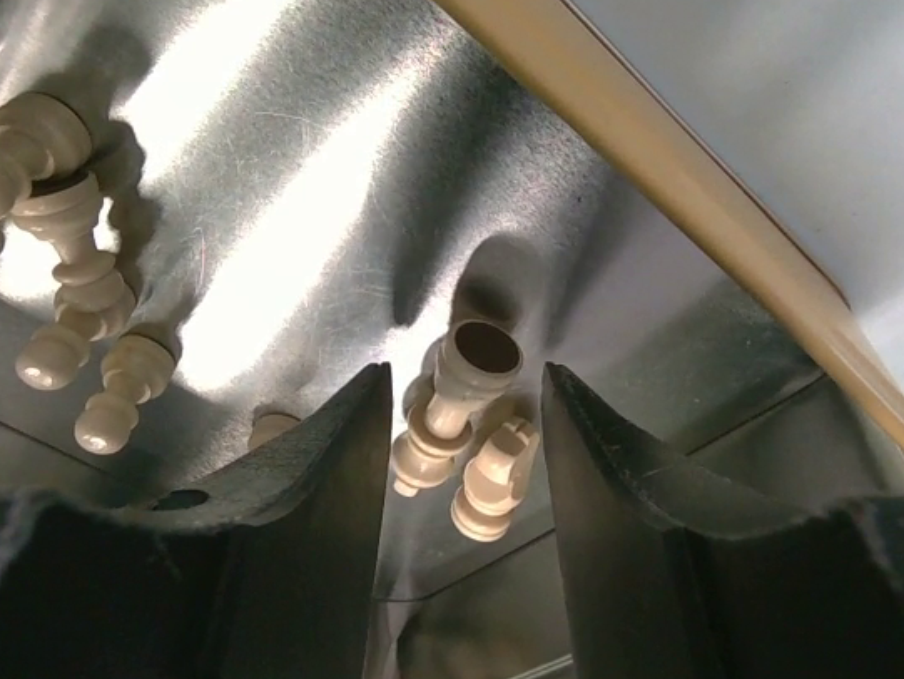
How far is the pale pawn at pixel (37,137) from where the fingertips are? Use cm.
9.5 centimeters away.
